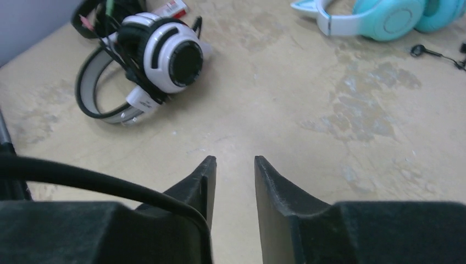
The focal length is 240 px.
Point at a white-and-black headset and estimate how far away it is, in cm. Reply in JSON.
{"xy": [156, 47], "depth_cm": 30.3}
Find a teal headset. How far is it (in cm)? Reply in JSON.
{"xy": [382, 19], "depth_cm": 31.3}
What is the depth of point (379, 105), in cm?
31.8
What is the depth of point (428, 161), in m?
0.279
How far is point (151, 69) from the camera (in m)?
0.312
